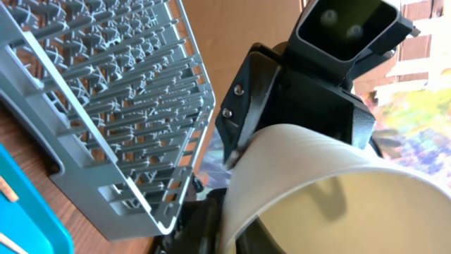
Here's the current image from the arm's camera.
What lateral correction lines the TCP up with the teal tray at pixel (32, 226) (centimeters)?
22.7 cm left.
What's the remaining forward stroke to the teal tray at pixel (32, 226) (centimeters)?
11.6 cm.
